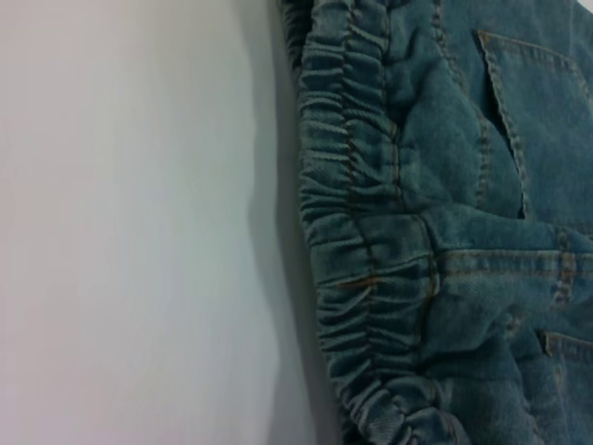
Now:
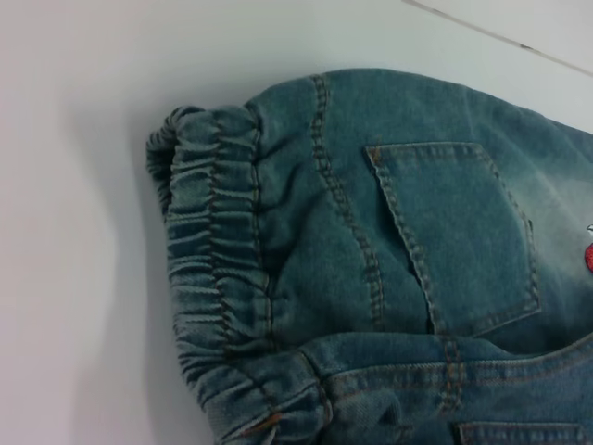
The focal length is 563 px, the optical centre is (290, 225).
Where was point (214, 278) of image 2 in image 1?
[344, 118]
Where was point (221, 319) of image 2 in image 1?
[348, 159]
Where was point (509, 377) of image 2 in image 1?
out of view
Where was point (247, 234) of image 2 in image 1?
[375, 82]
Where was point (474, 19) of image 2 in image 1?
out of view
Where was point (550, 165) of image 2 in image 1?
out of view
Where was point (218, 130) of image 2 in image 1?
out of view
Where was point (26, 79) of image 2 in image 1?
out of view
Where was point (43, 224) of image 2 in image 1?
[186, 26]
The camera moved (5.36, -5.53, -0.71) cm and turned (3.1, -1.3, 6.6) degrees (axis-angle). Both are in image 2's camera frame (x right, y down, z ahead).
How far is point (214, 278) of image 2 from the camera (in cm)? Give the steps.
Match in image 1: (344, 118)
Lens distortion: small
Corrected for the turn = (344, 118) rotated by (-3.1, 1.3, -6.6) degrees = (346, 143)
Parallax in y = 143 - 278 = -135 px
Pixels from centre = 143 - 225 = -82 px
Depth = (focal length × move down - pixels from centre × move ahead) / parallax = (563 × (-5.53) - (-82) × (-0.71)) / (-135) = (-3113.39 - 58.22) / (-135) = -3171.61 / (-135) = 23.5 cm
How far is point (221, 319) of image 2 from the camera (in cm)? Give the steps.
Match in image 1: (348, 159)
Lens distortion: small
Corrected for the turn = (348, 159) rotated by (-3.1, 1.3, -6.6) degrees = (354, 183)
Parallax in y = 183 - 319 = -136 px
Pixels from centre = 183 - 225 = -42 px
Depth = (focal length × move down - pixels from centre × move ahead) / parallax = (563 × (-5.53) - (-42) × (-0.71)) / (-136) = (-3113.39 - 29.82) / (-136) = -3143.21 / (-136) = 23.1 cm
